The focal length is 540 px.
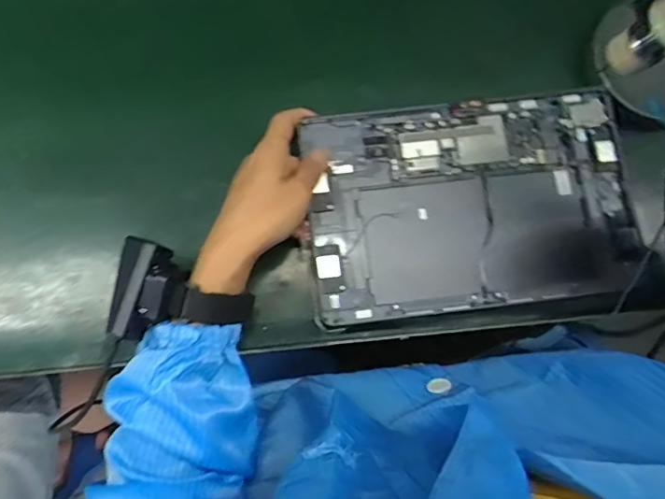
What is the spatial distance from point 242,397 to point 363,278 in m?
0.13

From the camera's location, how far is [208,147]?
627 millimetres

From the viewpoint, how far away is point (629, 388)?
0.37 meters

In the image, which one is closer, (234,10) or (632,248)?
(632,248)

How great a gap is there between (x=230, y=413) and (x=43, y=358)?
0.18 m

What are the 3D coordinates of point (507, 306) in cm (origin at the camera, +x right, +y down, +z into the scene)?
(13.4, 4.4, 43.3)

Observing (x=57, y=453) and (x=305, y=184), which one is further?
(x=57, y=453)

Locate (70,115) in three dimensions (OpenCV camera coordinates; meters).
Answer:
(-0.318, -0.163, 0.638)

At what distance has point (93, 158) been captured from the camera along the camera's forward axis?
65.9 cm

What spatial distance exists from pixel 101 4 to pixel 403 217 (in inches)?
16.47

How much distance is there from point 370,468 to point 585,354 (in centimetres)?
18.4

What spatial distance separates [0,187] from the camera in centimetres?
65.2

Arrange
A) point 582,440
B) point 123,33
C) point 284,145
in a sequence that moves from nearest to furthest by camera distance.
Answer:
point 582,440
point 284,145
point 123,33

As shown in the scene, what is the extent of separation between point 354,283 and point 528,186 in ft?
0.53

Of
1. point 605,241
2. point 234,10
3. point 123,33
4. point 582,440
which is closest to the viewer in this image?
point 582,440

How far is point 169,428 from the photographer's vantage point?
345 millimetres

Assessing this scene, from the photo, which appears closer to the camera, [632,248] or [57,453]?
[632,248]

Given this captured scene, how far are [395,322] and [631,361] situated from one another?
6.22 inches

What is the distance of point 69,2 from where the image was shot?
581 millimetres

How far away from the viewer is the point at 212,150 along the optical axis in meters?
0.63

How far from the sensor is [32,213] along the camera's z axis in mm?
671

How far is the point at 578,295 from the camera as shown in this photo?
436 millimetres

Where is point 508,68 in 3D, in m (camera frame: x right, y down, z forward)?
(0.159, -0.164, 0.508)
